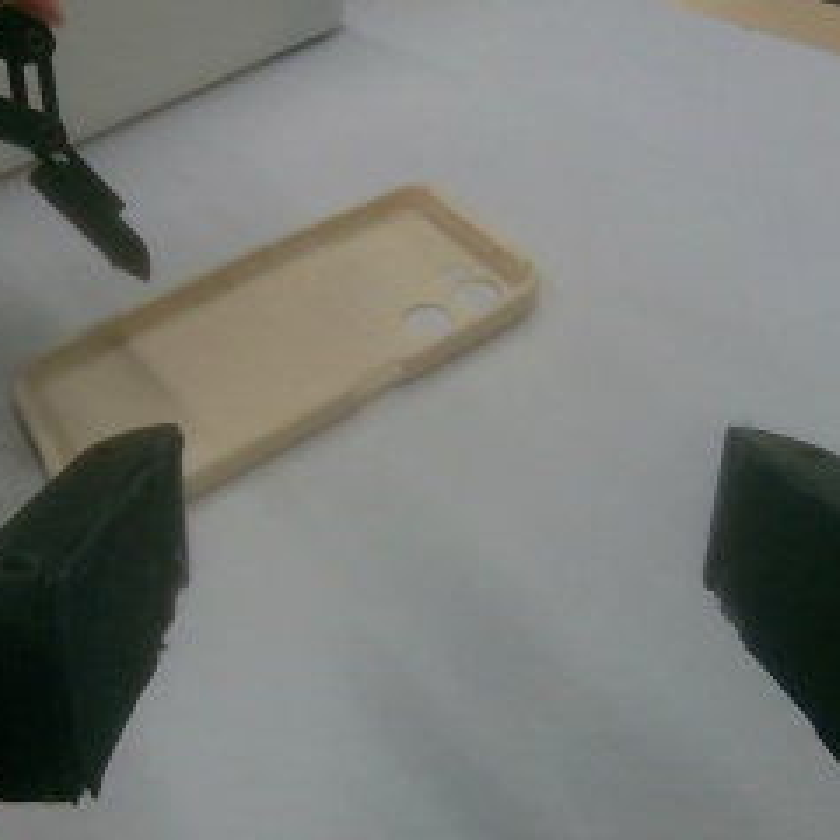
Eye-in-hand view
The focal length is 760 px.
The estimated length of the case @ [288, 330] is 171 millimetres.
